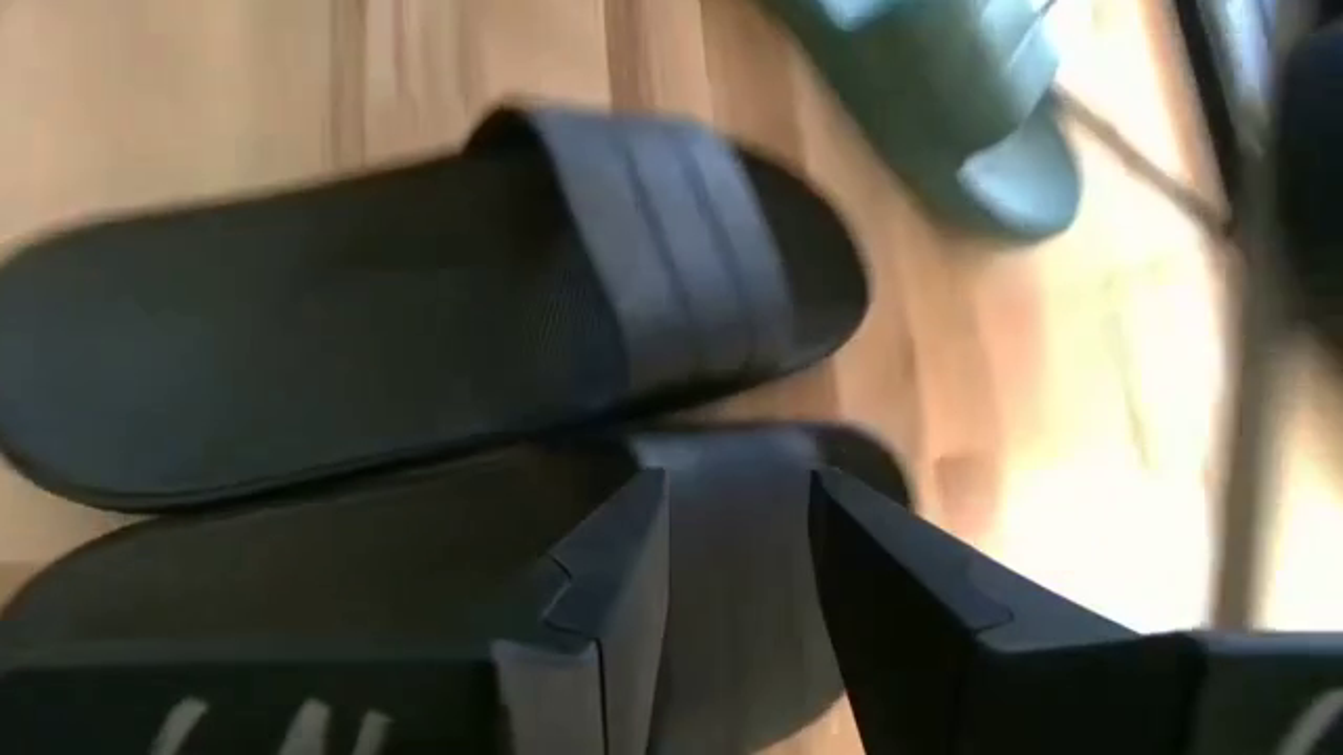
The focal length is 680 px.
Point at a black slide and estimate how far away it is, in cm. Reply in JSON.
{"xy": [594, 271], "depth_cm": 17.5}
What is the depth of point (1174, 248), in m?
0.396
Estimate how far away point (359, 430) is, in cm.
17.3
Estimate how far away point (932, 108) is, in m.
0.291
